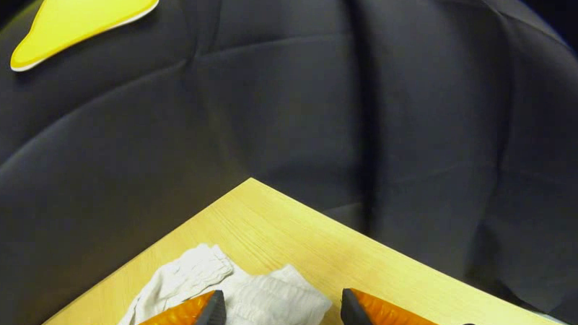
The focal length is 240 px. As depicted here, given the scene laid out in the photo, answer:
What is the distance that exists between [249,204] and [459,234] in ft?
1.455

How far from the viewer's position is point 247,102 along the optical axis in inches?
12.73

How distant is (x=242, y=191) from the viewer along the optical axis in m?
0.372

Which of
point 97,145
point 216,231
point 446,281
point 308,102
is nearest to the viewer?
point 446,281

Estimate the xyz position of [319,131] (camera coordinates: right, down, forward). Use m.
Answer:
(0.051, -0.060, 0.388)

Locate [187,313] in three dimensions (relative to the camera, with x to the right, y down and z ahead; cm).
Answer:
(-5.8, 9.5, 9.5)

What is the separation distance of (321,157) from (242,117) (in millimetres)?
161

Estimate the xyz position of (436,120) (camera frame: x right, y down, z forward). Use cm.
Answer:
(24.0, -8.6, 31.9)

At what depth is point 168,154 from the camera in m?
0.267

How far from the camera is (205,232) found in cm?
30.2

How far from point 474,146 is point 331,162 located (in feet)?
0.898

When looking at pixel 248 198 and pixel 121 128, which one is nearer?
pixel 121 128

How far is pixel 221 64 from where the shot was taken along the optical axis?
269 millimetres

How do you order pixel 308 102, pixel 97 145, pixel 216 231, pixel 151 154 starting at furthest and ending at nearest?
1. pixel 308 102
2. pixel 216 231
3. pixel 151 154
4. pixel 97 145

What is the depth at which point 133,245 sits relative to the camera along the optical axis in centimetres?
26.2

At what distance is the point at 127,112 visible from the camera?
0.681ft

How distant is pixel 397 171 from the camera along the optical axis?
0.378 metres

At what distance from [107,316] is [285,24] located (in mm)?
554

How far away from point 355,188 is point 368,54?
28.2 cm

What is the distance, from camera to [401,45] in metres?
0.282

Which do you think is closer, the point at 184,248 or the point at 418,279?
the point at 418,279

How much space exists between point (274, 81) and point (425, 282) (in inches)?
13.67

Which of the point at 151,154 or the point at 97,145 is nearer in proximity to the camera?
the point at 97,145
